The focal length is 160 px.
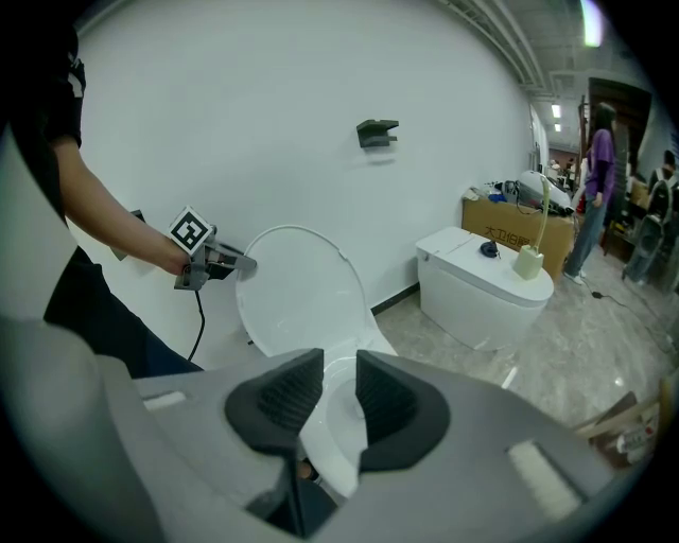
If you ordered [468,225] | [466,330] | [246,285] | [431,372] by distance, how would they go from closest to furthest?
[431,372]
[246,285]
[466,330]
[468,225]

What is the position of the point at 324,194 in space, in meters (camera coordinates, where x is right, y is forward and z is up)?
(-0.073, 0.656, 0.326)

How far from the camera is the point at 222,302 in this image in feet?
2.121

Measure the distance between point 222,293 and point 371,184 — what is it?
2.874 ft

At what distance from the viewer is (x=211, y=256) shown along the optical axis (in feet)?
0.890

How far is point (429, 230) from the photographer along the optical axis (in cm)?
101.4

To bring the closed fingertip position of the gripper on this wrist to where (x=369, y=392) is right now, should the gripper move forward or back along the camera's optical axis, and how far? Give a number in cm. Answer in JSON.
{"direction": "back", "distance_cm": 2.0}

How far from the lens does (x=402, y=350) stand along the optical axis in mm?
852

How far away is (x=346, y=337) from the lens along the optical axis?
20.49 inches

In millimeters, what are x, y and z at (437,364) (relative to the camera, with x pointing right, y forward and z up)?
(529, 723, -520)

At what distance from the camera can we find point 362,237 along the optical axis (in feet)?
2.689

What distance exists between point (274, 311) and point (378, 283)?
2.440ft

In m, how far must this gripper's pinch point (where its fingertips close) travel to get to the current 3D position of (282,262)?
0.322

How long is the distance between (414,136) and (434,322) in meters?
1.144

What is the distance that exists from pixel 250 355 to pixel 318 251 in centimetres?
85.2

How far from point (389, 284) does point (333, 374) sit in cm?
74.6

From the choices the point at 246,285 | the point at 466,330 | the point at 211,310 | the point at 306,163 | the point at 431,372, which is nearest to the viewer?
the point at 431,372

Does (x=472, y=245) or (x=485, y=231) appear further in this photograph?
(x=485, y=231)

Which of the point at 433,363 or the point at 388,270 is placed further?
the point at 388,270

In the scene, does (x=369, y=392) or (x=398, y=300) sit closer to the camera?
(x=369, y=392)

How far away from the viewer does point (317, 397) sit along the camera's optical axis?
9.7 centimetres

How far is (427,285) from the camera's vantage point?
0.881 meters

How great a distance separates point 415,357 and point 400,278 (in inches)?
20.71

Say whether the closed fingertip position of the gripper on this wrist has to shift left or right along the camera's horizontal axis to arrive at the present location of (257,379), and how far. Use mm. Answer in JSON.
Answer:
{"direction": "left", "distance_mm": 32}

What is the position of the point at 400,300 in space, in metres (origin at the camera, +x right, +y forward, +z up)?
(0.458, 1.179, -0.241)

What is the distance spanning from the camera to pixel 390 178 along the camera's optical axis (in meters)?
0.747

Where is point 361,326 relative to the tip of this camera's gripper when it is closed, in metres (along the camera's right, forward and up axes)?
(0.077, 0.428, -0.144)
